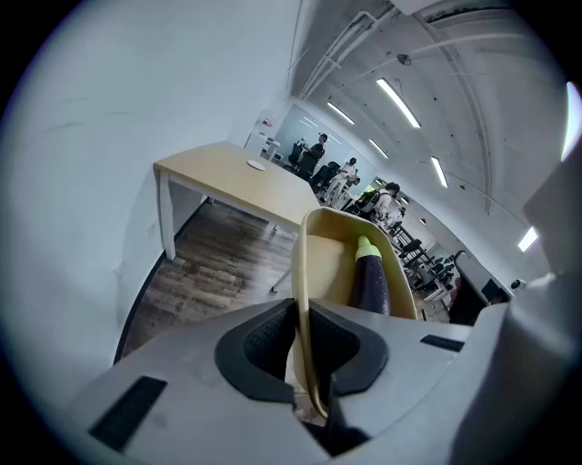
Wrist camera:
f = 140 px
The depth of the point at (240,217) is 1.57 metres.
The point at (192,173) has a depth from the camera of 0.48 metres.
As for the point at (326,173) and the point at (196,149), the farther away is the point at (326,173).
